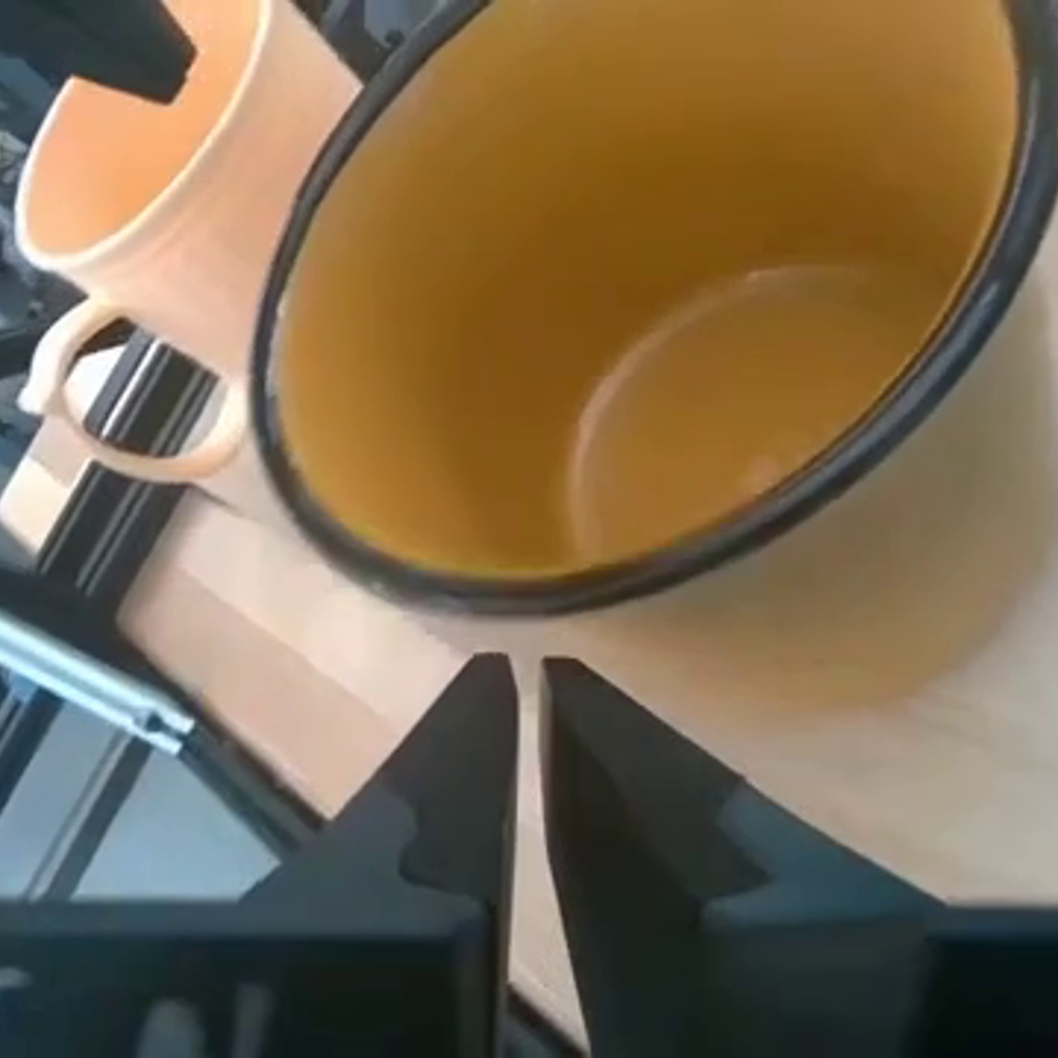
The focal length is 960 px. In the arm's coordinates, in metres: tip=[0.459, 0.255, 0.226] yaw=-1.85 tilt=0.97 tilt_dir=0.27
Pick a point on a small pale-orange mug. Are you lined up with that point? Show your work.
Small pale-orange mug: at (192, 189)
Going straight down, the gripper lands at: (809, 791)
Gap right in the image ~ -0.080 m
Gap up in the image ~ 0.119 m
Image right, in the arm's axes = (cos(yaw), sin(yaw)) = (cos(-1.85), sin(-1.85)) = (-0.276, -0.961)
Image up, in the arm's axes = (-sin(yaw), cos(yaw)) = (0.961, -0.276)
Move = gap right * image right + gap up * image up = -0.080 * (-0.276, -0.961) + 0.119 * (0.961, -0.276) = (0.136, 0.044) m
New position = tip + move = (0.459, 0.255) + (0.136, 0.044) = (0.595, 0.299) m
Distance to move = sqrt(0.136**2 + 0.044**2) = 0.143 m
Lined up (within 0.02 m)? 0.143 >= 0.02, so no
